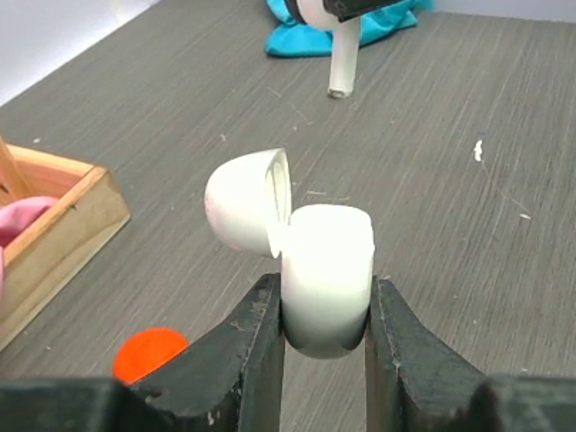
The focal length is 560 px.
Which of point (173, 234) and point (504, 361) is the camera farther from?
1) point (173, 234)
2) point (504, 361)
1)
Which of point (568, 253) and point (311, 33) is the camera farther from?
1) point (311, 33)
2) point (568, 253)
1)
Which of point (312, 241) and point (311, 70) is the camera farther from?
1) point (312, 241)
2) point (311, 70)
2)
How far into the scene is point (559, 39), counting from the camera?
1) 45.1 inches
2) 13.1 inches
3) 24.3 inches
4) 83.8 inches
3)
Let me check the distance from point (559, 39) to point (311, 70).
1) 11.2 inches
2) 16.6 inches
1)
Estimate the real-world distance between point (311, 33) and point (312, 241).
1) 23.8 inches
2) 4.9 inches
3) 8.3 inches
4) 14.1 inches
1)
